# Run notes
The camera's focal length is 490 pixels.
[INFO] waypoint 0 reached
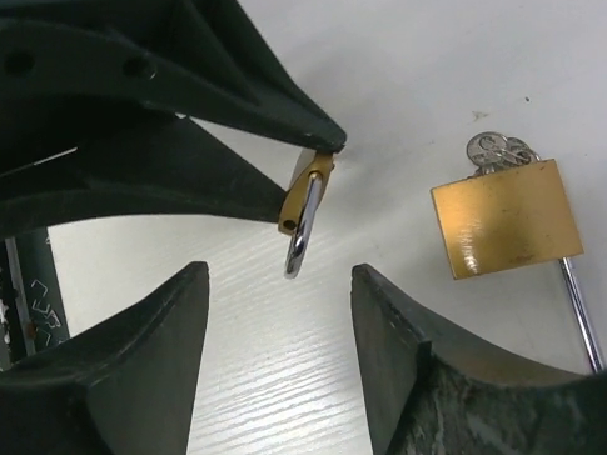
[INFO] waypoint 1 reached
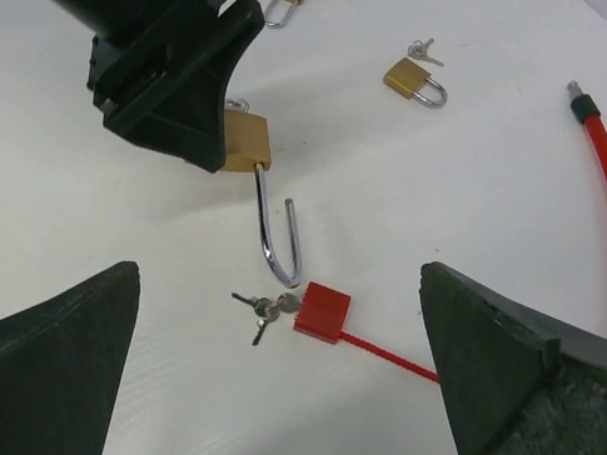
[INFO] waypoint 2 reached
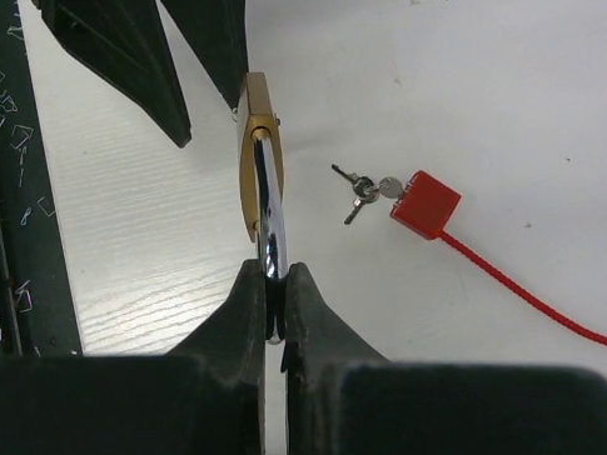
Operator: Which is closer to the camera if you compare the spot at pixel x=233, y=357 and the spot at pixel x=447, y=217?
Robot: spot at pixel x=233, y=357
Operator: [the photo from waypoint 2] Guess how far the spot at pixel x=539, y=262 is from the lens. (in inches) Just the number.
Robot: 13
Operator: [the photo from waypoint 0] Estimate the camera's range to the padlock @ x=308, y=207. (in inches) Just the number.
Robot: 7
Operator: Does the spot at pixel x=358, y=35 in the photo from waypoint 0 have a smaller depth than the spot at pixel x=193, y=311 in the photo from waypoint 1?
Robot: yes
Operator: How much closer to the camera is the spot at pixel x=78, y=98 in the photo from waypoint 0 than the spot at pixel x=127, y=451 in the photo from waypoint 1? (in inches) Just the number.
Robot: 5
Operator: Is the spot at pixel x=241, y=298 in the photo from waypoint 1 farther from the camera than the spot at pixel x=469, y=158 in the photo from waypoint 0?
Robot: yes
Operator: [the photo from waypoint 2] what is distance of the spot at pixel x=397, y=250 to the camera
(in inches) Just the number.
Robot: 12
